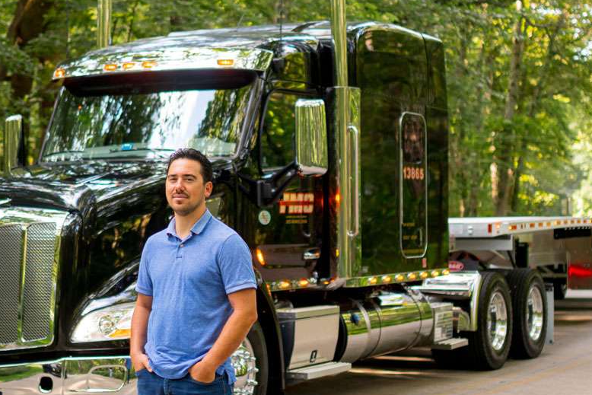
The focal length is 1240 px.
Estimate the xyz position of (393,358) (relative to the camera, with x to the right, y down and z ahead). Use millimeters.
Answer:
(1260, 2073, 16087)

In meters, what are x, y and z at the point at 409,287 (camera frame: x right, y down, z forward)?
(1.20, 0.95, 13.20)

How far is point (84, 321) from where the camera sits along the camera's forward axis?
880 cm

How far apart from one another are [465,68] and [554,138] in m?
9.97

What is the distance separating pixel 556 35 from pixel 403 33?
2404cm

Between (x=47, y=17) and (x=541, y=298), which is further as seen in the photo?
(x=47, y=17)

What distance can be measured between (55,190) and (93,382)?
4.97 ft

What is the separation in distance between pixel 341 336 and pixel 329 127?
1.88m

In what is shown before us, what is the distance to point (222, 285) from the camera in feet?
17.5

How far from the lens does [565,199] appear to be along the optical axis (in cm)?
2398

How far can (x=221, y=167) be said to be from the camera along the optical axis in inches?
395

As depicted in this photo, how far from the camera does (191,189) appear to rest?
5294 millimetres

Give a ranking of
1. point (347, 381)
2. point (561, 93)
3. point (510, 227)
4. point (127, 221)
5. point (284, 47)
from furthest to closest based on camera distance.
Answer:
point (561, 93) → point (510, 227) → point (347, 381) → point (284, 47) → point (127, 221)

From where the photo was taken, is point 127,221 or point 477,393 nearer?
point 127,221

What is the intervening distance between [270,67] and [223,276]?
5.50 metres

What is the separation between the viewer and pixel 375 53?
39.1 ft

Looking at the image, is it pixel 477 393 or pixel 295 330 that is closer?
pixel 295 330

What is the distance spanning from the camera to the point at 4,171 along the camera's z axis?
11273 mm

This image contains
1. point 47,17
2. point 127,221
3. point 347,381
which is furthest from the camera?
point 47,17

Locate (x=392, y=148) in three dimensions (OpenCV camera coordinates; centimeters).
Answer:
(94, -48, 1221)

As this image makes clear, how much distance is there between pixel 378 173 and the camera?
1202cm

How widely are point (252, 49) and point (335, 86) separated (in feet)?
3.13

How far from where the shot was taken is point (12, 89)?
68.2 feet
